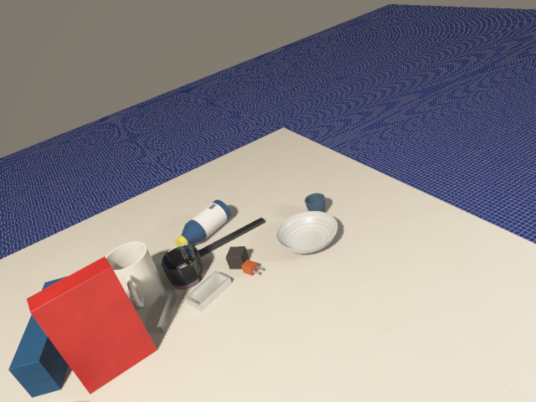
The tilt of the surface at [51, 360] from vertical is 0°.
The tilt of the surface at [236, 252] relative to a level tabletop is 1°.
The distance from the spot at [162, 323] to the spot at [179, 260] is 0.166 metres.
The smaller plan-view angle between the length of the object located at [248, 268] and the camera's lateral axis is 37°.
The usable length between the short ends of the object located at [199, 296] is 0.077 metres.
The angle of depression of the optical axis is 32°.
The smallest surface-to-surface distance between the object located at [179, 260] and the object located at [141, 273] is 0.012 metres.
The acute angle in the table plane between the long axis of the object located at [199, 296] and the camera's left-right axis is 49°.
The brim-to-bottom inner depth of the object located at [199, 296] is 0.012 metres.
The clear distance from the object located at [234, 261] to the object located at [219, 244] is 0.062 metres.
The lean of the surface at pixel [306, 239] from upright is 90°.
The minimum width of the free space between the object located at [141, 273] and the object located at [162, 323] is 0.027 metres.
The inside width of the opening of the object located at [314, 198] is 0.039 metres.
